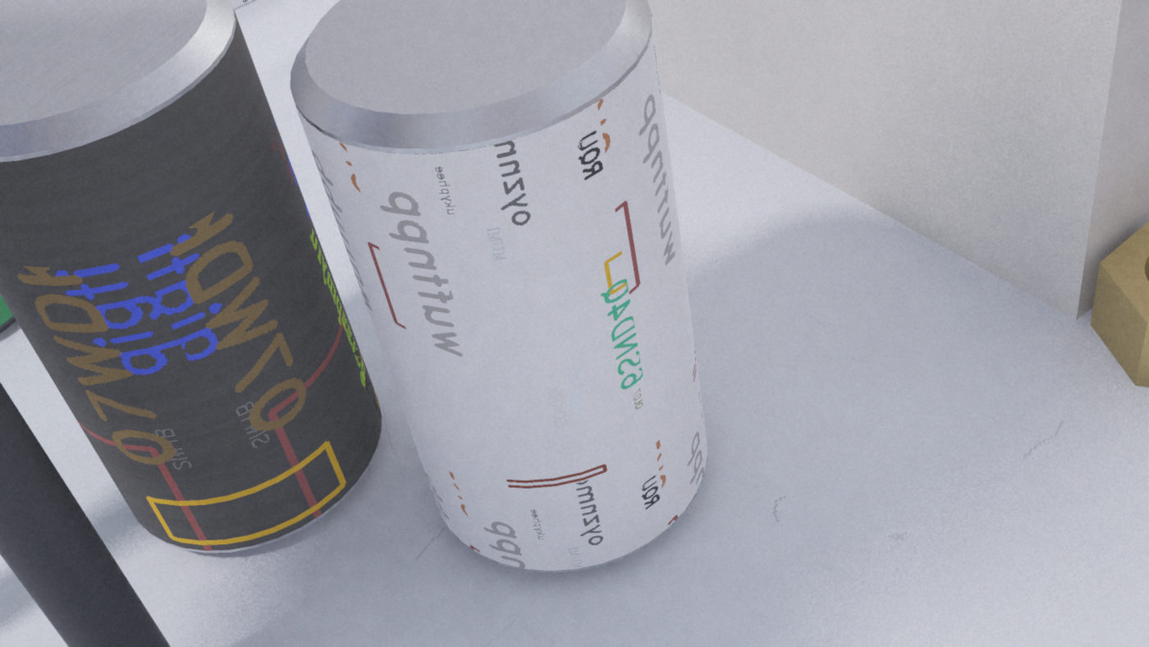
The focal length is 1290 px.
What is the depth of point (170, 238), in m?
0.25
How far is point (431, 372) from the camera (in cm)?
24.9
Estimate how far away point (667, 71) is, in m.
0.42
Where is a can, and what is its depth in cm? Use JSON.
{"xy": [517, 261], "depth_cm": 22.4}
